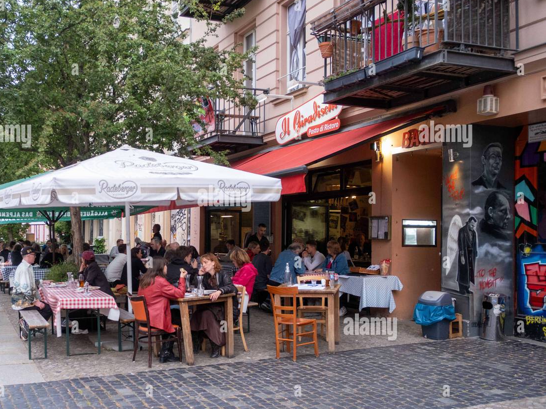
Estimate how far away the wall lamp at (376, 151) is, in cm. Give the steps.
Edges: (375, 140), (378, 162)
Physical size ≈ 40.2 cm
Apparent size = √((378 − 375)² + (162 − 140)²) = 22 px
Focal length ≈ 550 px
Distance = focal length × physical size / apparent size = 550 × 40.2 / 22 = 1005.0 cm
